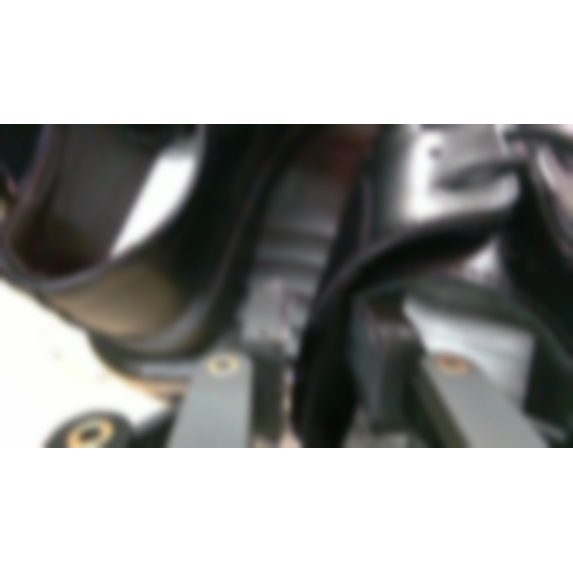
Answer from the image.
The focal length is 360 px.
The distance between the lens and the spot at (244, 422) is 6 centimetres.
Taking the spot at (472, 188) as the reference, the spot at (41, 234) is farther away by 7 centimetres.
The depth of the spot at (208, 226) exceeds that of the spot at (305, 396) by 6 centimetres.
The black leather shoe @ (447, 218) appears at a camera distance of 8 centimetres.
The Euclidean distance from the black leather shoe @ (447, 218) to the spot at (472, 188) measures 1 centimetre.
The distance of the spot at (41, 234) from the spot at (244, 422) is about 15 centimetres.
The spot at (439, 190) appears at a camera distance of 8 centimetres.
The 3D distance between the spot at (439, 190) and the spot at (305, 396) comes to 6 centimetres.
